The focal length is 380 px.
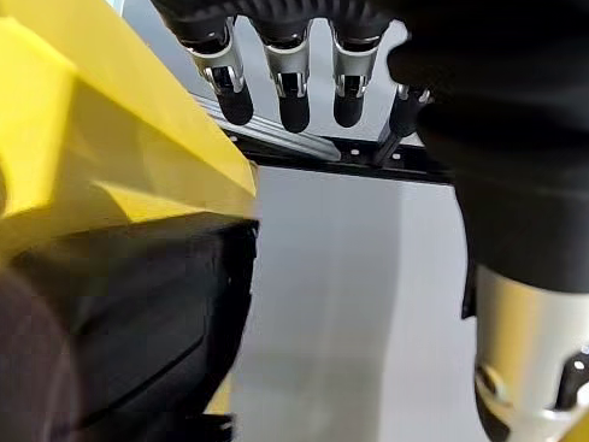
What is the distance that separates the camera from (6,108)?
108 mm

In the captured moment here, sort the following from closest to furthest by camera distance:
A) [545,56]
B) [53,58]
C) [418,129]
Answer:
1. [545,56]
2. [418,129]
3. [53,58]

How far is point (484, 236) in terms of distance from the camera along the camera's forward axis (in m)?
0.063

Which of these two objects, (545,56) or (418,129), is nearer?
(545,56)

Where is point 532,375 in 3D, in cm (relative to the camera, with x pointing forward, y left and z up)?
(6.8, -4.4, -2.9)

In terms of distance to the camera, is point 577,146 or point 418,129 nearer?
point 577,146

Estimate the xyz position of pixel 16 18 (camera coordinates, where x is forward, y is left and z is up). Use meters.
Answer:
(0.107, 0.077, 0.056)

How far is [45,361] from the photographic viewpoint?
0.517 ft

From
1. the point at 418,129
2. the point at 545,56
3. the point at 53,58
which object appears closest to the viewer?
the point at 545,56

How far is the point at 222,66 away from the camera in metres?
0.153

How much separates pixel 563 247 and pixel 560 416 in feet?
0.127

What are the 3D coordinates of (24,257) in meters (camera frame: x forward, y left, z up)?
(0.158, 0.109, -0.015)

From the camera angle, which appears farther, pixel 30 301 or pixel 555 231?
pixel 30 301

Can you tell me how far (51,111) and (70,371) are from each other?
0.377ft

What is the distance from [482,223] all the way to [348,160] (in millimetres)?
460

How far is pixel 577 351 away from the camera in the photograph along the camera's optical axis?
0.063 metres

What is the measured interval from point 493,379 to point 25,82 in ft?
0.474

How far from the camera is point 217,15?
0.300ft

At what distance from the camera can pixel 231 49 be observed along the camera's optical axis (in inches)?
5.78

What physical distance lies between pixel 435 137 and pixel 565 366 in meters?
0.047

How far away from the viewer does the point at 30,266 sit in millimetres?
159

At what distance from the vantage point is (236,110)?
197 mm

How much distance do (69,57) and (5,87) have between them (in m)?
0.031
